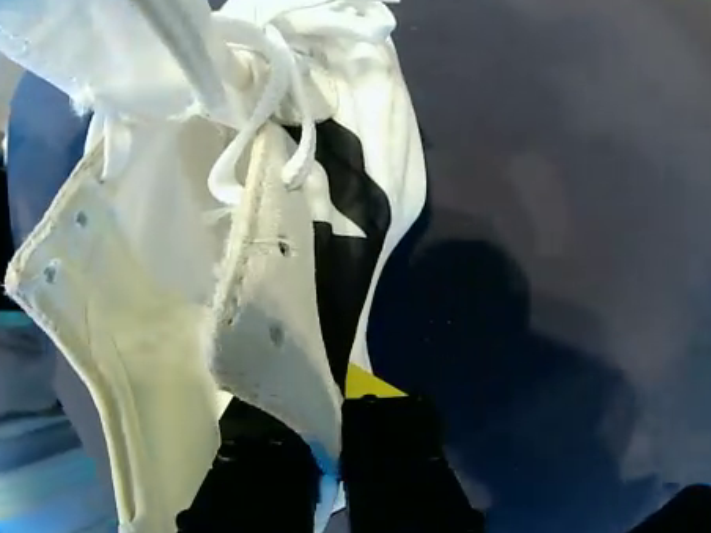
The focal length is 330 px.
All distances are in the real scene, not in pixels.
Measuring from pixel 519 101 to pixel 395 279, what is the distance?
0.13 metres

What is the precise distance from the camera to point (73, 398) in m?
0.26

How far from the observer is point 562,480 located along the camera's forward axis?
157 millimetres

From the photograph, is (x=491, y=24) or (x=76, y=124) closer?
(x=491, y=24)

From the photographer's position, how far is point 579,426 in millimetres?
157

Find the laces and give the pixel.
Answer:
(280, 91)

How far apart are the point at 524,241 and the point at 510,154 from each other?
50mm

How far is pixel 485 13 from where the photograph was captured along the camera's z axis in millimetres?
168

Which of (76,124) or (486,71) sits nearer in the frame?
(486,71)

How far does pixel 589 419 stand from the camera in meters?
0.15

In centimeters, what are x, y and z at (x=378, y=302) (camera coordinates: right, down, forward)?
(1.3, 2.1, 18.7)

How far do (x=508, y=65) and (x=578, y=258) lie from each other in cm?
12.6

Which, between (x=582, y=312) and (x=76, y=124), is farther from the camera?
(x=76, y=124)

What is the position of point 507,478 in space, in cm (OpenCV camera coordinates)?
(10.0, 13.9, 16.7)

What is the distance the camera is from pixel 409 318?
183 mm

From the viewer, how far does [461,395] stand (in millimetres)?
176

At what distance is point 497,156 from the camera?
171 millimetres

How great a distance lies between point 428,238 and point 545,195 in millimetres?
74
